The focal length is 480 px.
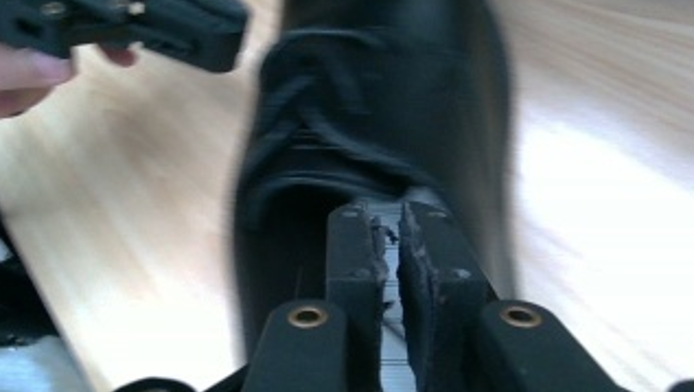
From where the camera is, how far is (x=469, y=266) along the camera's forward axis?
7.9cm

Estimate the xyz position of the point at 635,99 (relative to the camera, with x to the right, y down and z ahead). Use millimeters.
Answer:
(117, -39, 193)

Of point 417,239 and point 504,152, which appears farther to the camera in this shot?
point 504,152

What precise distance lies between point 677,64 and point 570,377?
0.598 feet

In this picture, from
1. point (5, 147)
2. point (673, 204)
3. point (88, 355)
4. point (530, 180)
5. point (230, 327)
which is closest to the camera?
point (673, 204)

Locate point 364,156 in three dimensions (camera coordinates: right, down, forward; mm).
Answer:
(5, -11, 135)

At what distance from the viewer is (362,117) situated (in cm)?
14.2

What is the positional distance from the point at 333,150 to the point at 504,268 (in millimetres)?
99

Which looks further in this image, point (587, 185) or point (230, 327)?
point (230, 327)

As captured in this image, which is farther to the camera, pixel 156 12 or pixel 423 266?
pixel 156 12

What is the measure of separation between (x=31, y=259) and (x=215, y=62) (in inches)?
9.89

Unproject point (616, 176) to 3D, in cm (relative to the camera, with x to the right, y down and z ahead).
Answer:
(10.7, -0.8, 18.9)

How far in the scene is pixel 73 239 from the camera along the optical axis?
328mm

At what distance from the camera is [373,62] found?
0.510ft

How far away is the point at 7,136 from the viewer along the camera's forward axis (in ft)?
1.306

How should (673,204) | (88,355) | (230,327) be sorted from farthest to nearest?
(88,355)
(230,327)
(673,204)

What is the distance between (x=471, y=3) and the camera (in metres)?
0.210

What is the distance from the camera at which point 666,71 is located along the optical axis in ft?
0.625

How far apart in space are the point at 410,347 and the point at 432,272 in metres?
0.021

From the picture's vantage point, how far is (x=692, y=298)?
0.551 ft

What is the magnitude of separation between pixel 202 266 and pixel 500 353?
0.232 m

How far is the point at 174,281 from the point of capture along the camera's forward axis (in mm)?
278
